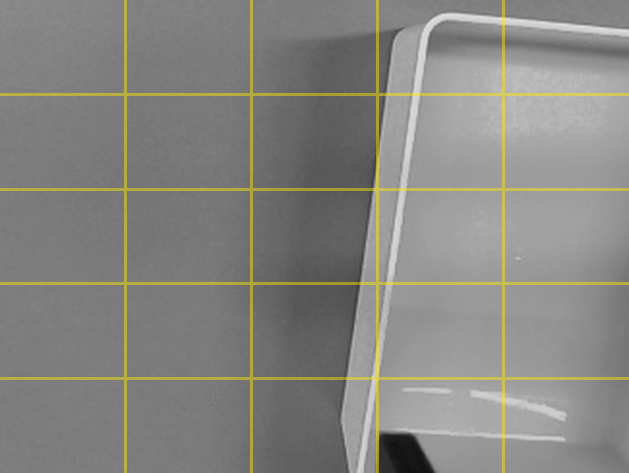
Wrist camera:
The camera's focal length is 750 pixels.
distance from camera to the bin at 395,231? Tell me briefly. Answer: It's 43.7 centimetres away.
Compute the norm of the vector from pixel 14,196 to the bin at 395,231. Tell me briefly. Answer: Estimated: 26.8 centimetres.
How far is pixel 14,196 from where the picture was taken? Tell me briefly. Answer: Estimated at 50.8 centimetres.
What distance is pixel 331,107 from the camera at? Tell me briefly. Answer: The camera is 52.2 centimetres from pixel 331,107.
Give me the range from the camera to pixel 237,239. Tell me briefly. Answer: 54.0 centimetres or so.
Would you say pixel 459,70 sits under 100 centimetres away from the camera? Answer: yes
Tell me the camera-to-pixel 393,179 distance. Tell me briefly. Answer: Close to 45.0 centimetres.
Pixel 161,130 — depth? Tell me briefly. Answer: It's roughly 51.0 centimetres from the lens.
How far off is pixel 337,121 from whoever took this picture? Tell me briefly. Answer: 52.5 centimetres or so.
